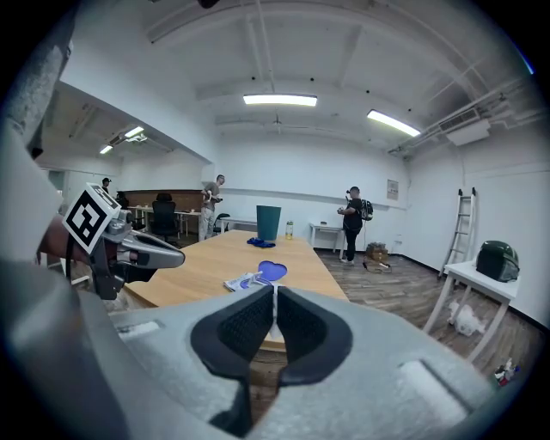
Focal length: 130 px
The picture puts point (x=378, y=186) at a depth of two hundred ninety-nine centimetres.
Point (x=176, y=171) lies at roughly three hundred twenty-six centimetres from the camera.
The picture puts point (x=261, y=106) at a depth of two hundred thirty-one centimetres.
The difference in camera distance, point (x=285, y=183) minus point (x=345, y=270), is ninety-nine centimetres.
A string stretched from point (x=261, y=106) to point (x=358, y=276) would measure three hundred ninety-five centimetres.
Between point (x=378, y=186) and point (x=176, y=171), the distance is five hundred ninety-six centimetres.
